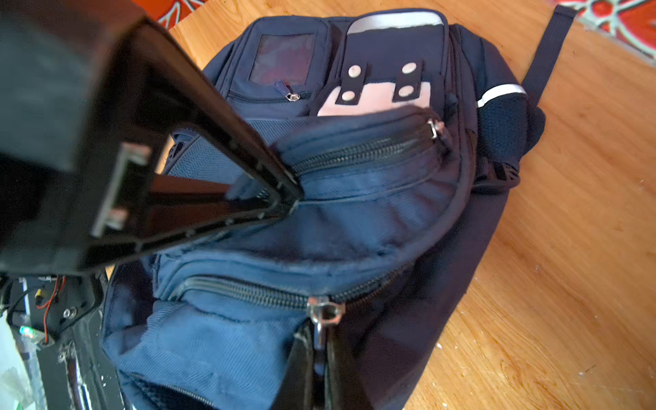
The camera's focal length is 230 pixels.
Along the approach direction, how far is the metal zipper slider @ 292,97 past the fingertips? The along-axis distance from the fingertips to the metal zipper slider @ 292,97 works out to 23.5cm.
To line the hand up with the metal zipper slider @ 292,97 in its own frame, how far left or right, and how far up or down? To line the gripper up with the metal zipper slider @ 292,97 in its own frame, it should move 3.0cm to the left and 6.4cm up.
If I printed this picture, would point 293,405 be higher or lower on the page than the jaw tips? In the picture, point 293,405 appears lower than the jaw tips.
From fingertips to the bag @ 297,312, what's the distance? The gap between the jaw tips and the bag @ 297,312 is about 1.0cm.
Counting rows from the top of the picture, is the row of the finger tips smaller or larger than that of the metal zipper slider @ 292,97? The row number is larger for the finger tips.
